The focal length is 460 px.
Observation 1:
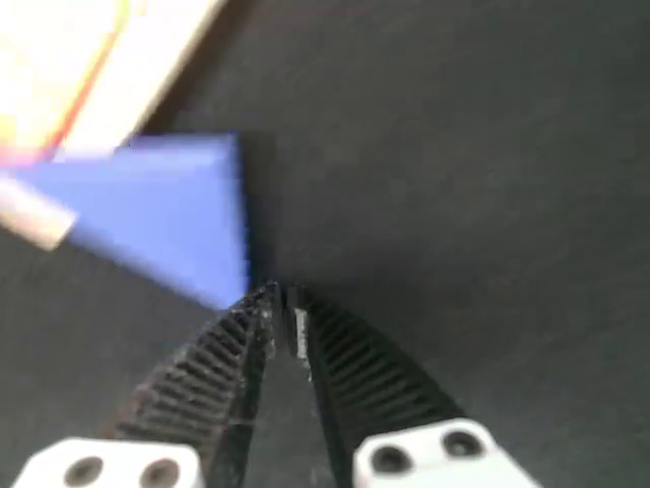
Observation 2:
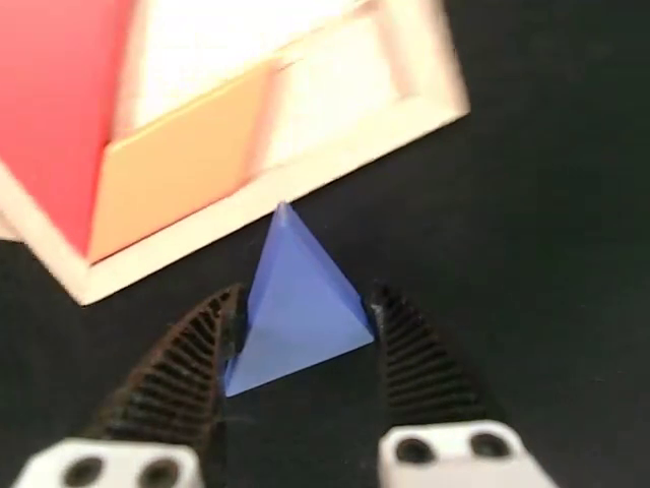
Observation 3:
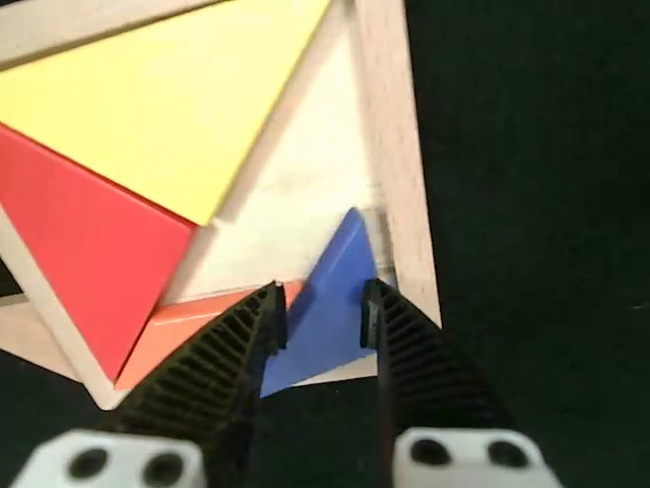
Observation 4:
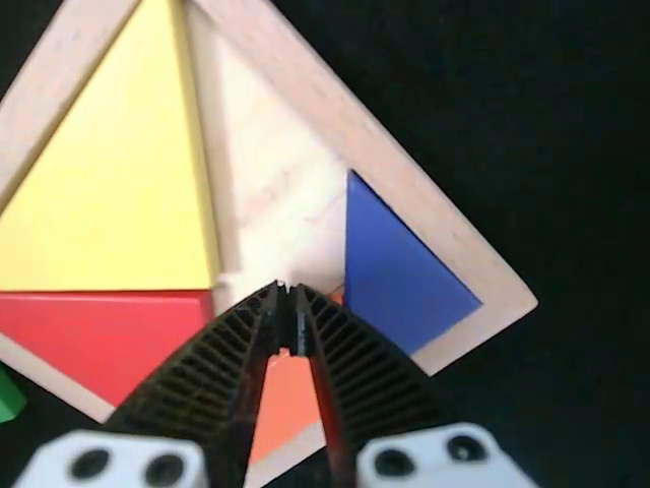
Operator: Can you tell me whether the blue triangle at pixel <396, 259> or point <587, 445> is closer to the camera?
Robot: the blue triangle at pixel <396, 259>
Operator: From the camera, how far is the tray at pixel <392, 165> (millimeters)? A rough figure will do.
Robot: about 104 millimetres
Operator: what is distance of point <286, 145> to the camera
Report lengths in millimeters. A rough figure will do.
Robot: about 106 millimetres
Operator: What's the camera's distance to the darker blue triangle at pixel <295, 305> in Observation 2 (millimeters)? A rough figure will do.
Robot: about 116 millimetres
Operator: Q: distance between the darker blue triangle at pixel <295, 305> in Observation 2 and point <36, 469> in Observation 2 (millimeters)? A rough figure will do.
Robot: about 62 millimetres
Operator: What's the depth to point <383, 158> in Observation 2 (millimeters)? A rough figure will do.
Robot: about 132 millimetres
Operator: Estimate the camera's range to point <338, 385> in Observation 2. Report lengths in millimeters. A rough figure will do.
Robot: about 164 millimetres
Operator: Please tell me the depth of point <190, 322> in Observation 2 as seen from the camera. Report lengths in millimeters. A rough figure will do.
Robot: about 109 millimetres
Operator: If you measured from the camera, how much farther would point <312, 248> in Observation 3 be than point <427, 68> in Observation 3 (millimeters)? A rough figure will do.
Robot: about 22 millimetres
